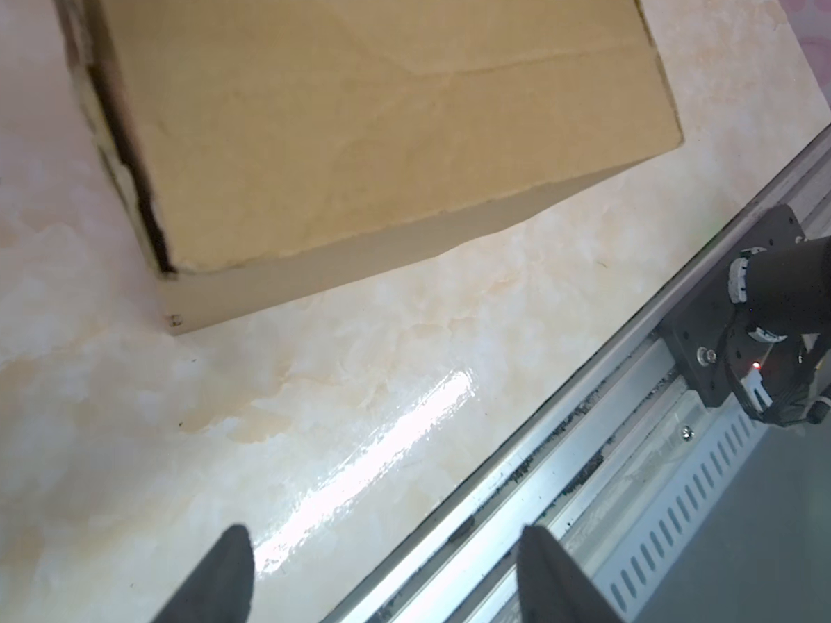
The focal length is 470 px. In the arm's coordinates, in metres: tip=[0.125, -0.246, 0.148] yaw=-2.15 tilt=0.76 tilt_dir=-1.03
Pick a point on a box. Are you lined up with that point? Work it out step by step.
Box: pixel (384, 122)
Where the gripper would land if it went straight down: (263, 461)
Gap right in the picture ≈ -0.003 m
Gap up in the picture ≈ 0.083 m
Picture right, in the arm's axes = (cos(yaw), sin(yaw)) = (cos(-2.15), sin(-2.15)) = (-0.547, -0.837)
Picture up, in the arm's axes = (-sin(yaw), cos(yaw)) = (0.837, -0.547)
Move = gap right × picture right + gap up × picture up = -0.003 × (-0.547, -0.837) + 0.083 × (0.837, -0.547) = (0.071, -0.043) m
New position = tip + move = (0.125, -0.246) + (0.071, -0.043) = (0.196, -0.289) m
Length of the move = √(0.071² + (-0.043)²) = 0.083 m
Lined up (within 0.02 m)? 0.083 ≥ 0.02, so no
